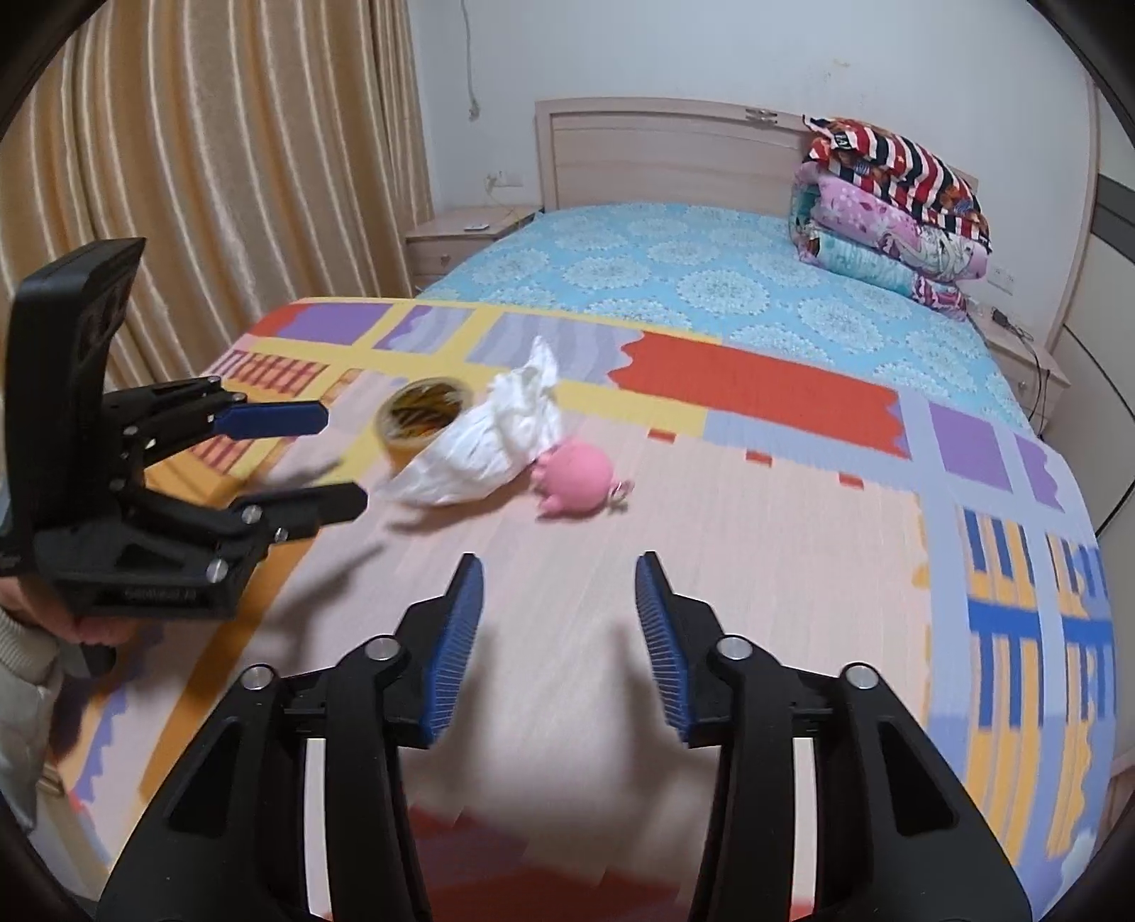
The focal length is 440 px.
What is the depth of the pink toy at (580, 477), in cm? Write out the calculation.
Real size ≈ 3.4 cm
Edge pixels: (571, 438), (590, 516)
Size in pixels = √((590 − 571)² + (516 − 438)²) = 80 px
Depth = focal length × real size / size in pixels = 440 × 3.4 / 80 = 18.7 cm
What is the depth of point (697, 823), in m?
0.099
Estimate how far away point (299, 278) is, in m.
1.269
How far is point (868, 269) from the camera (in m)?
0.957
